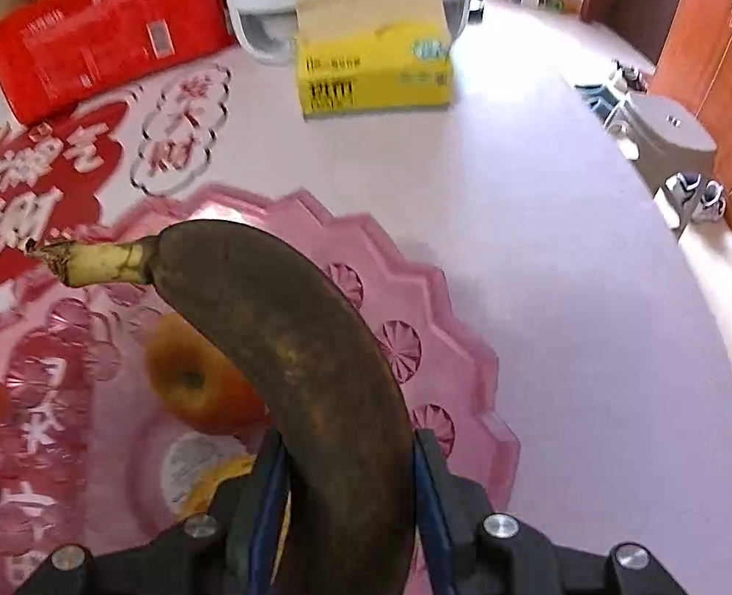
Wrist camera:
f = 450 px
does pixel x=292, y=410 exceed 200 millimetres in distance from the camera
no
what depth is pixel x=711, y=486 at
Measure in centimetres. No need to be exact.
19 centimetres
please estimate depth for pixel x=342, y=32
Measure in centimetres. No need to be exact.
34 centimetres
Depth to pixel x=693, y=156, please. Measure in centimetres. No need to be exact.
91 centimetres
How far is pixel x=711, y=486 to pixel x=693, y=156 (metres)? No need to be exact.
1.08 metres
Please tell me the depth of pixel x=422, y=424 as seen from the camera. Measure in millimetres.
184 millimetres
